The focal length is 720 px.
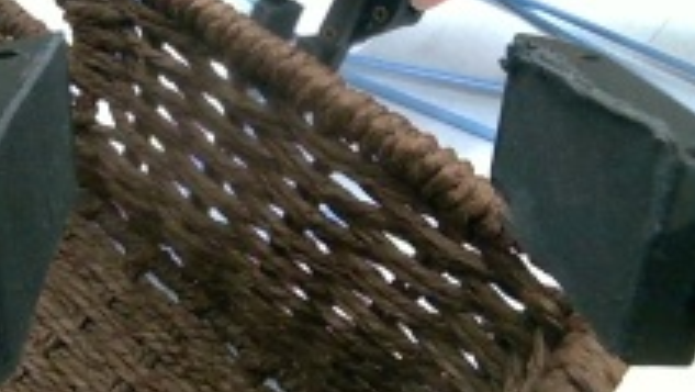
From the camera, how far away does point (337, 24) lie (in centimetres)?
25.4

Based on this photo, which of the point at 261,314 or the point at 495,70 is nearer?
the point at 261,314

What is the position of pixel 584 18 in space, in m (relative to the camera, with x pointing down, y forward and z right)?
(-0.089, 0.370, 0.116)

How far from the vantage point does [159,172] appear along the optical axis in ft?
0.645

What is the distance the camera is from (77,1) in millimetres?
180

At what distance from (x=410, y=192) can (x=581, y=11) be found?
268 mm

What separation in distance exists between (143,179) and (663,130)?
151mm

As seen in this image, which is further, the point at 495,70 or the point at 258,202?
the point at 495,70

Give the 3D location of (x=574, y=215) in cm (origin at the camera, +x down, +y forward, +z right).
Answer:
(0.2, 9.9, 2.9)

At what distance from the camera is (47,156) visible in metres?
0.094

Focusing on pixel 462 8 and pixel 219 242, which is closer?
pixel 219 242

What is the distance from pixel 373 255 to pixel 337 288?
0.018m

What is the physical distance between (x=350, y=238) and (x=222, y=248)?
50 millimetres

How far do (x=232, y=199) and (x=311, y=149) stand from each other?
0.120 feet

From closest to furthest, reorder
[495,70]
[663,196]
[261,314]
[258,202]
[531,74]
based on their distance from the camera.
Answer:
[663,196], [531,74], [258,202], [261,314], [495,70]

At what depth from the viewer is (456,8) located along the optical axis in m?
0.357

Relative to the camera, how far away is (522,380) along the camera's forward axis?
0.444 ft

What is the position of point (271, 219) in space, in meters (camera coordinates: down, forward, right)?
(0.006, 0.175, -0.019)

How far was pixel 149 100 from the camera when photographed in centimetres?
18.6

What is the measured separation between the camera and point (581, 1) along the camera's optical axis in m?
0.378

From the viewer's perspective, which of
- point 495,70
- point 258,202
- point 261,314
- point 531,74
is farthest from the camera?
point 495,70

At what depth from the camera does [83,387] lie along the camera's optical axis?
0.208m

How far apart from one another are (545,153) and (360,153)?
0.047 meters
